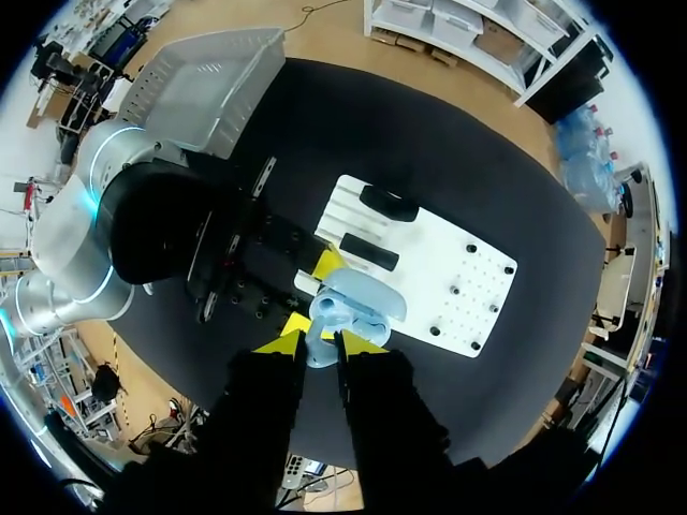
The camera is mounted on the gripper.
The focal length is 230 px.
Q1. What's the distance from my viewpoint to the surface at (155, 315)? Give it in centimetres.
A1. Around 31.4 centimetres.

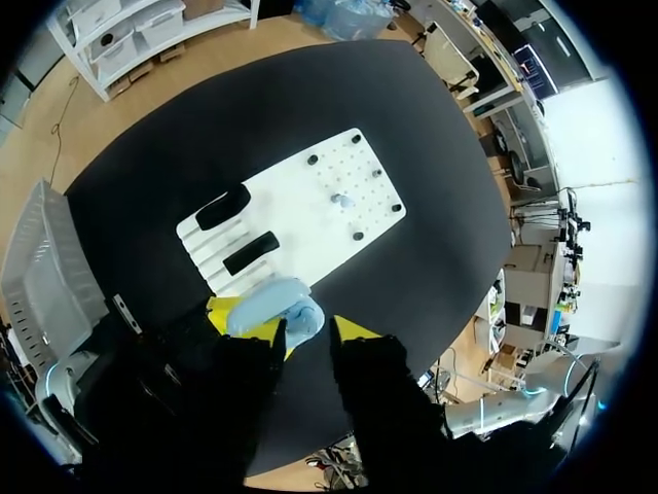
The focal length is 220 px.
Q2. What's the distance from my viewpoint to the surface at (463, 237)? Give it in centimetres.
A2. Around 37.6 centimetres.

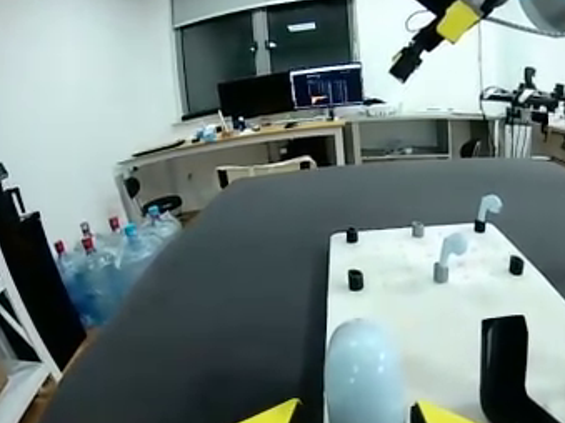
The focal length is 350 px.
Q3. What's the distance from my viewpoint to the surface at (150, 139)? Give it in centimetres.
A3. Around 290.1 centimetres.

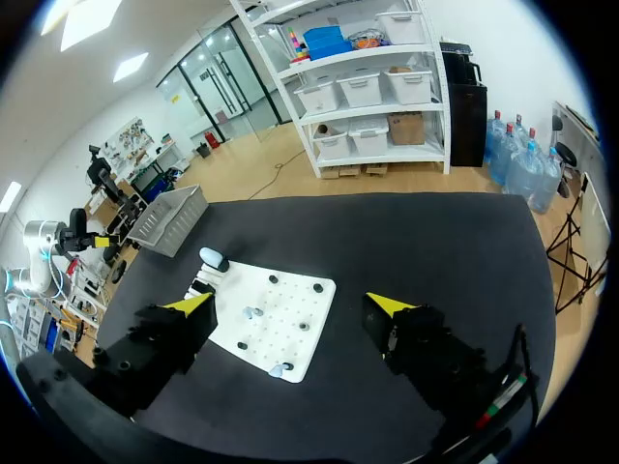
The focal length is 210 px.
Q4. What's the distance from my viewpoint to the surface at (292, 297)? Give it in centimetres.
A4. Around 29.6 centimetres.

